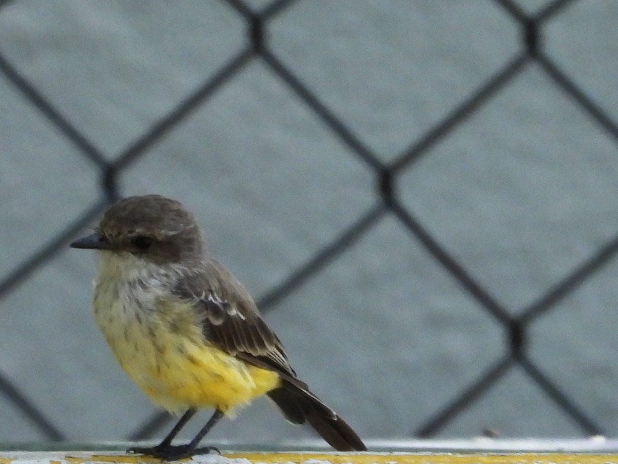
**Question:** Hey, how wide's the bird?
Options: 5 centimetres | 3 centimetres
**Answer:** 5 centimetres

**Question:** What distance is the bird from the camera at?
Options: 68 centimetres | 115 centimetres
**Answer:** 68 centimetres

